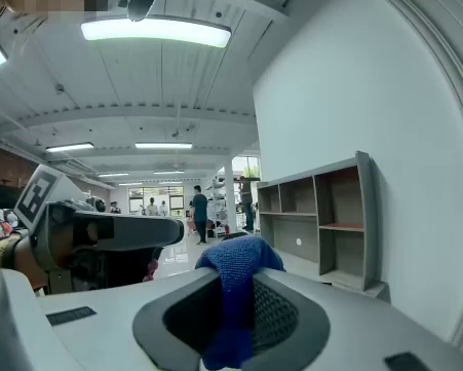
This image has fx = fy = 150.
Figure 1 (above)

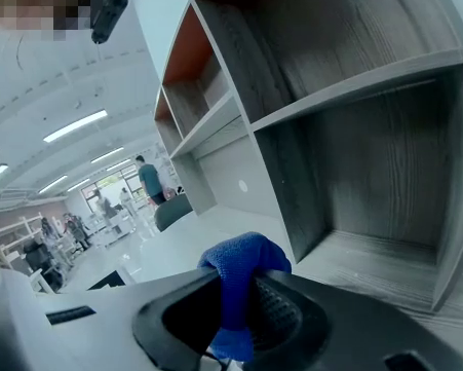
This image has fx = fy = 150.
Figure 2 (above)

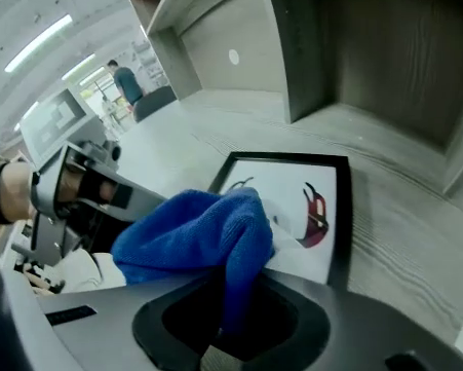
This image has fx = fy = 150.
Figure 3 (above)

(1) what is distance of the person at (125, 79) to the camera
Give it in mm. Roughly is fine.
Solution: 2325mm.
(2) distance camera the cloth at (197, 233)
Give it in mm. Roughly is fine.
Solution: 104mm.
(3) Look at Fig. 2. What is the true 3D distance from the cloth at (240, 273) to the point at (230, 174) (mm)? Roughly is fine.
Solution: 535mm.
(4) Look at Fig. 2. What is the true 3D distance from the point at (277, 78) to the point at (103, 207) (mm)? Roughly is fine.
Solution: 4930mm.
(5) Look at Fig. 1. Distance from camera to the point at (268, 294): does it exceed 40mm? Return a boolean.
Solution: True
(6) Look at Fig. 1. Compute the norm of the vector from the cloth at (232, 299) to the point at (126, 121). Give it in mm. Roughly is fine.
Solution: 3439mm.
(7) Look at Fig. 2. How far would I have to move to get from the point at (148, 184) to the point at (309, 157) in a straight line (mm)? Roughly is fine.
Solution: 3551mm.
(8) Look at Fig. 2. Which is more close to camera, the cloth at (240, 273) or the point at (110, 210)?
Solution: The cloth at (240, 273).
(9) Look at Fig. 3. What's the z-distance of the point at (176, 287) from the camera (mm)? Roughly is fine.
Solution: 72mm.
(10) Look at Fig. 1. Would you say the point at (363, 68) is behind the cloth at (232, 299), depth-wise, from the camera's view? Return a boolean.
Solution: True
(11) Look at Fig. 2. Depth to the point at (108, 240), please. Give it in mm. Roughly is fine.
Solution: 3290mm.
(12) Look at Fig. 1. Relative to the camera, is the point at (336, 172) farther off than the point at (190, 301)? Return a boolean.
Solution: True
